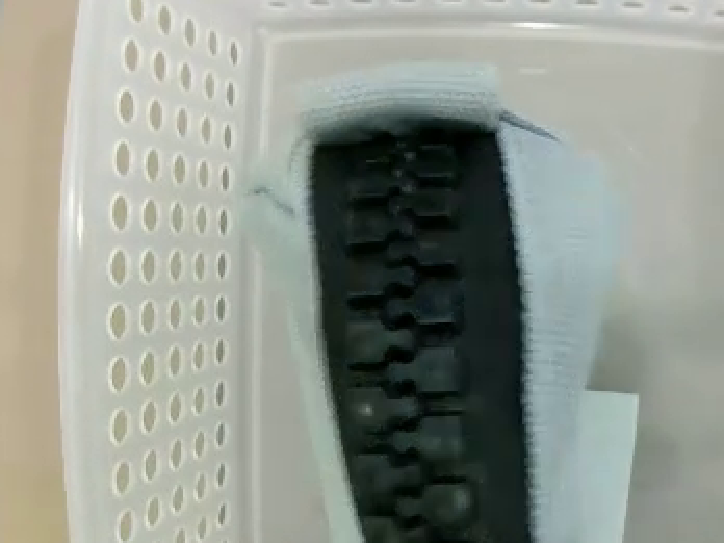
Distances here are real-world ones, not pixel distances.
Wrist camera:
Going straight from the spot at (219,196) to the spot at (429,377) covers 145 millimetres.
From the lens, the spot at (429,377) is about 75 millimetres away.
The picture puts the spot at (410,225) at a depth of 83 millimetres.
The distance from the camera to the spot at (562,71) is 198 millimetres.
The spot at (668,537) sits 190 millimetres from the camera.
